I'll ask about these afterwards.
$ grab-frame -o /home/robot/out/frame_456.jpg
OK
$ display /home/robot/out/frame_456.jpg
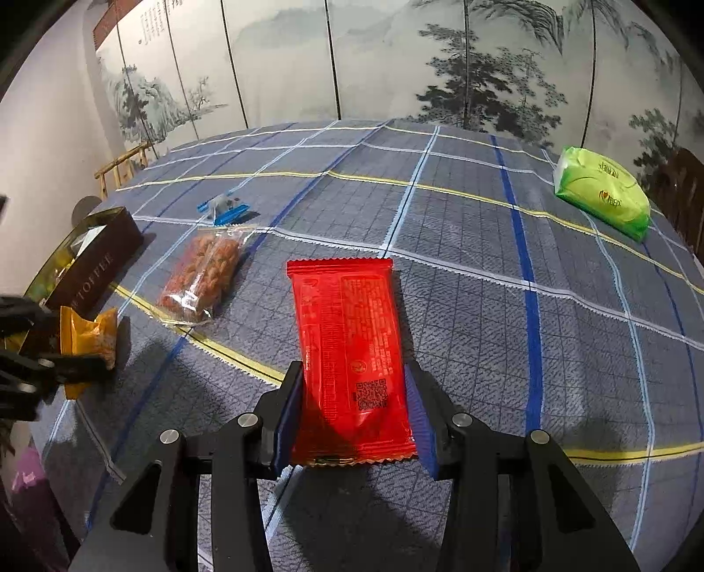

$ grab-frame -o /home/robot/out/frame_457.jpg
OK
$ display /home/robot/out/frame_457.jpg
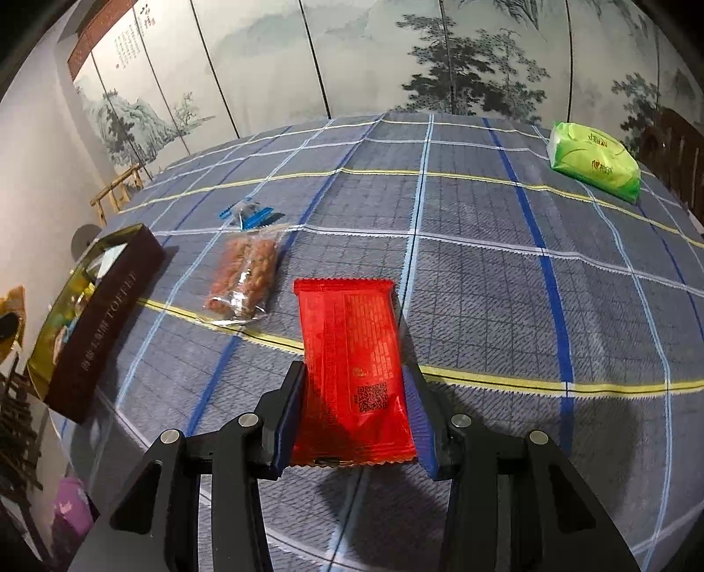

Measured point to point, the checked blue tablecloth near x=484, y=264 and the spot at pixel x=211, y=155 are sixty-seven centimetres apart.
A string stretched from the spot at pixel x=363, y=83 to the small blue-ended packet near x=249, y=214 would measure ninety centimetres.
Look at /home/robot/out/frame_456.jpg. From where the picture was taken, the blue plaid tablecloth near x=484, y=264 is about seventeen centimetres away.
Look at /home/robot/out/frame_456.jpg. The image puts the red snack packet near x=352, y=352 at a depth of twelve centimetres.
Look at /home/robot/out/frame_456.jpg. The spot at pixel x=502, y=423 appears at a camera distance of ten centimetres.
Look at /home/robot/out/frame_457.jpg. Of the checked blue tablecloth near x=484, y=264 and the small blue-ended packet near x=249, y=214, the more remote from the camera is the small blue-ended packet.
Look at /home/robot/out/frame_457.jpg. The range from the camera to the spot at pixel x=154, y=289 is twenty-three centimetres.
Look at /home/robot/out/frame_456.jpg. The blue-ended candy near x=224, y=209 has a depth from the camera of twenty-three centimetres.
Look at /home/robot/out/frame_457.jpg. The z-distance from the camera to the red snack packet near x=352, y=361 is twelve centimetres.
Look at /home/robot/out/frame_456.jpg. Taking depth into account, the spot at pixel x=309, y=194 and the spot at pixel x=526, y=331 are twenty-three centimetres apart.
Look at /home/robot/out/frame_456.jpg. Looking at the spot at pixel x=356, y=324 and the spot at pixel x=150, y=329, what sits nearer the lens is the spot at pixel x=356, y=324.
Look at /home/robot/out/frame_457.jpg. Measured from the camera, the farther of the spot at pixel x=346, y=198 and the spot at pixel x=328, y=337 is the spot at pixel x=346, y=198.
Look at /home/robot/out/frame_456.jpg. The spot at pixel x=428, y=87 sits seventy-one centimetres from the camera.
